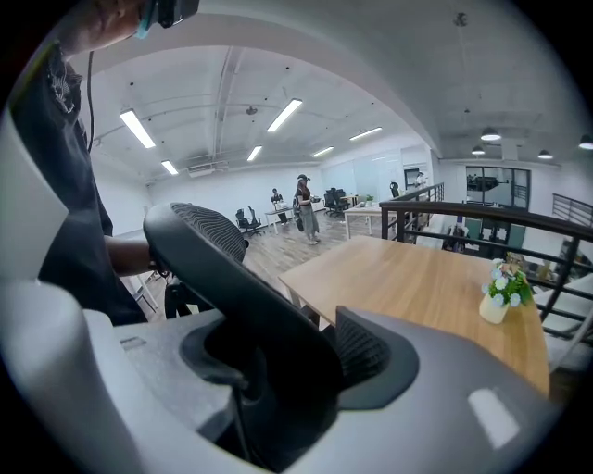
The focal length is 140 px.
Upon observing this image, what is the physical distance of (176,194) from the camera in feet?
14.687

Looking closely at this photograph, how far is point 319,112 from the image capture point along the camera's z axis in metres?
3.405

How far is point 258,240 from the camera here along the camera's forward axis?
4.662 metres

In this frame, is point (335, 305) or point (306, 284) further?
point (306, 284)

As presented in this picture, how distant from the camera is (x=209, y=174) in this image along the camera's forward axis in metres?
4.914

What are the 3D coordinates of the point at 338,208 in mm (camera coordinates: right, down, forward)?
(1730, -1153, 5485)

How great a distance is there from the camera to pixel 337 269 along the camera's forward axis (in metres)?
0.759

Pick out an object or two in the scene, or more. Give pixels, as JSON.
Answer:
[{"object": "small flower pot", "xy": [497, 297]}]

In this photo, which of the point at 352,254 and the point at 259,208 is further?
the point at 259,208

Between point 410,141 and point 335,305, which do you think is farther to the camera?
point 410,141

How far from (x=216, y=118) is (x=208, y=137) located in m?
1.065

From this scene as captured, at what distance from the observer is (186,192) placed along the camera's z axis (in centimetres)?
464.6

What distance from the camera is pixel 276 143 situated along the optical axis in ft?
16.982

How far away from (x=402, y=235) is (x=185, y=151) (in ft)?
19.456

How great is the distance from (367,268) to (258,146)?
14.905ft

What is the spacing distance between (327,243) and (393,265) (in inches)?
103.20

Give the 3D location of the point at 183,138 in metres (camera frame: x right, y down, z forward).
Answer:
(-3.147, -2.780, 2.808)

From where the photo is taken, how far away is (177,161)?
3.850 m
